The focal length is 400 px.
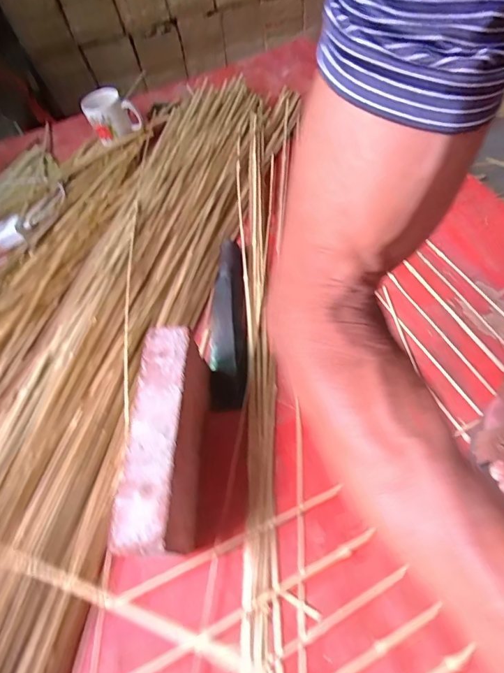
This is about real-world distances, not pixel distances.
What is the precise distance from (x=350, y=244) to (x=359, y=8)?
91mm

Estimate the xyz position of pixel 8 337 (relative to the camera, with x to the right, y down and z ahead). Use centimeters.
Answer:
(-35.0, 0.1, 59.9)

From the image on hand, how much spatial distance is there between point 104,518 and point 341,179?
429 millimetres

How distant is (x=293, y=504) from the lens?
0.439 m

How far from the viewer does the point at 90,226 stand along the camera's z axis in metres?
0.716

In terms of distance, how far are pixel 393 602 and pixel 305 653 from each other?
3.76 inches

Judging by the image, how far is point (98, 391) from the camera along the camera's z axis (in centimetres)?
52.2

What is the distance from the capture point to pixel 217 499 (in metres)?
0.455

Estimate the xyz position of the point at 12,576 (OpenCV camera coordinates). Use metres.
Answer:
(-0.232, 0.235, 0.409)

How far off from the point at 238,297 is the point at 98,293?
0.668 feet

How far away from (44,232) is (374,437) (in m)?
0.726

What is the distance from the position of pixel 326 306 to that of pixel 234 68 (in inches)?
38.91

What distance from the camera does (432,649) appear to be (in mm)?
356

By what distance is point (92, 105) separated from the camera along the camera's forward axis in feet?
2.706

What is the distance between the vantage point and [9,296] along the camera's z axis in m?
0.630

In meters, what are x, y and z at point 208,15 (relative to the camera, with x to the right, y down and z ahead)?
(-0.166, -1.249, 1.548)

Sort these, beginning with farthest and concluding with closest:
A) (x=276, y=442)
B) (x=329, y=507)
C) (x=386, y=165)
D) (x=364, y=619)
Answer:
(x=276, y=442)
(x=329, y=507)
(x=364, y=619)
(x=386, y=165)

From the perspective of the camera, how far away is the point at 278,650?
1.227 ft

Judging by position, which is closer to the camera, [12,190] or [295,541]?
[295,541]

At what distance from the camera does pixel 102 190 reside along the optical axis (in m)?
0.767

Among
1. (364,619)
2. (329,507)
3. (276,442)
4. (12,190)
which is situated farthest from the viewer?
(12,190)

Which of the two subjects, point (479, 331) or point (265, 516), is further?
point (479, 331)

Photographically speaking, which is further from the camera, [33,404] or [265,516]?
[33,404]
